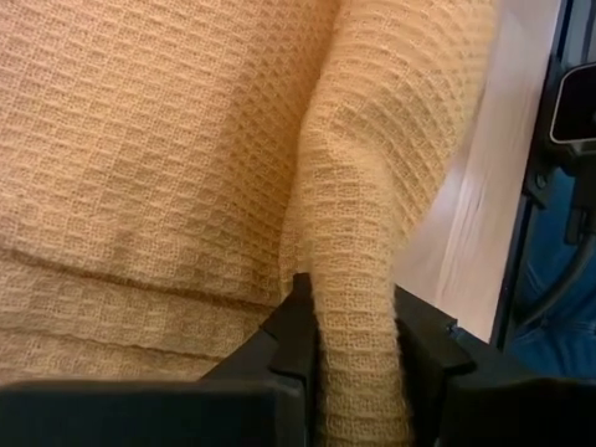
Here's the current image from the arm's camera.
Measure how much further back point (x=555, y=94) is relative to point (x=380, y=317). No need to be exact. Tell me briefly. Answer: In this image, point (x=555, y=94) is behind point (x=380, y=317) by roughly 14 centimetres.
Measure how much further back point (x=415, y=273) is relative to the cloth located at (x=356, y=360). No need to be exact. Tell me briefly. Answer: In this image, point (x=415, y=273) is behind the cloth located at (x=356, y=360) by roughly 9 centimetres.
Measure how much further back point (x=61, y=50) is relative to point (x=466, y=343). No need to be exact. Tell me briefly. Answer: In this image, point (x=61, y=50) is behind point (x=466, y=343) by roughly 2 centimetres.
